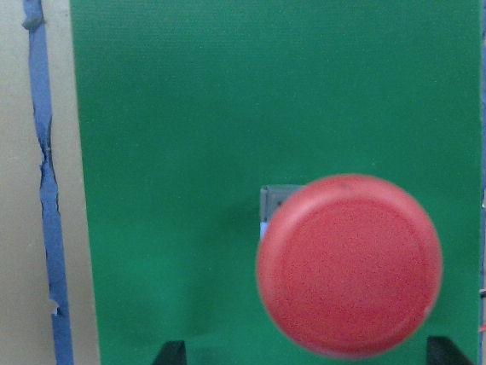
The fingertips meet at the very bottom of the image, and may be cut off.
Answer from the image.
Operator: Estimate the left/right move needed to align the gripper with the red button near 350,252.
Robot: Right by 1.3 cm.
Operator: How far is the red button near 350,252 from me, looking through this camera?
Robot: ~13.1 cm.
